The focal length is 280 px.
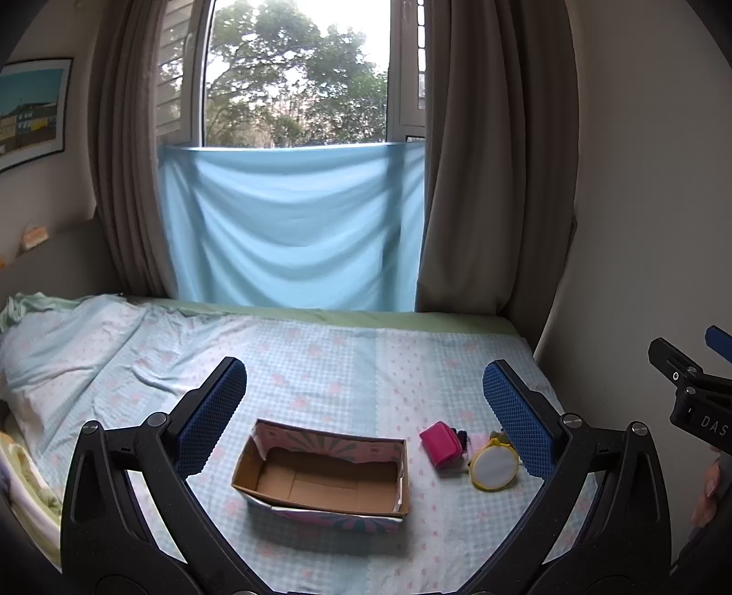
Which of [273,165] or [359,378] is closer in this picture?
[359,378]

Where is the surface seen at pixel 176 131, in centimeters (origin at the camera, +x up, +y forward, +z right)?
(70.9, 98.1, -90.7)

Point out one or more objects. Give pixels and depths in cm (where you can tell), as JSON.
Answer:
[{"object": "bed", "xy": [320, 361], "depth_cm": 83.0}, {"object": "yellow-rimmed round mirror", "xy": [494, 462]}, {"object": "blue cloth", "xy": [293, 228], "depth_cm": 117.3}, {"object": "open cardboard box", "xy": [320, 476], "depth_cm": 49.3}, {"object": "pink pouch", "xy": [440, 443], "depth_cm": 52.9}]

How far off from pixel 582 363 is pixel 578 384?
0.077 metres

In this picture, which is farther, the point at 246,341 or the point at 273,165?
the point at 273,165

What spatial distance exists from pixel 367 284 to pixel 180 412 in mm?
1215

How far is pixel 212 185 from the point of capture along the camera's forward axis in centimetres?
109.0

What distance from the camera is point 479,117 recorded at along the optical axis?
748 mm

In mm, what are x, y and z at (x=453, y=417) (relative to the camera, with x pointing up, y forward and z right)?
(-352, 640, 222)

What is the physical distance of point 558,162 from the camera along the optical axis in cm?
76.6

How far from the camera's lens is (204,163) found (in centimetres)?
104.5

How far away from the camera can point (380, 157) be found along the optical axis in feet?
3.433

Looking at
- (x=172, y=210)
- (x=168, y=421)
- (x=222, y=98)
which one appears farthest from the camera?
(x=172, y=210)

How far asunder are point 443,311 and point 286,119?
3.363 ft

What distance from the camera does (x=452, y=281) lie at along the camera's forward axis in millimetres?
1019

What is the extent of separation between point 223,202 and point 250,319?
557 mm

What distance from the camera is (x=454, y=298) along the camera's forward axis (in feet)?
3.453

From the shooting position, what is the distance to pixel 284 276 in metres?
1.269
